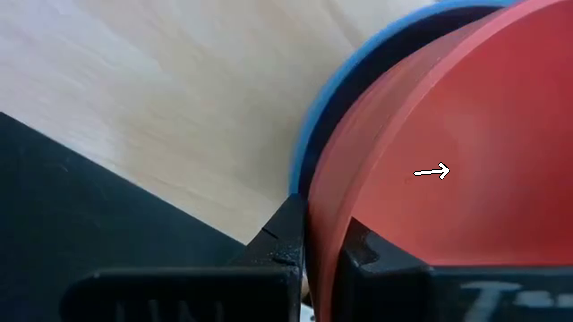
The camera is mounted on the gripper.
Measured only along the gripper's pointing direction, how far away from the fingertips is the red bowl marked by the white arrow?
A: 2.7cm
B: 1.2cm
A: 2.7cm
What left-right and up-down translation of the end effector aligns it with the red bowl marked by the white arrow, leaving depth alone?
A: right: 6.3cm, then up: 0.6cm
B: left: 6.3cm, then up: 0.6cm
A: right: 6.3cm, then up: 0.6cm
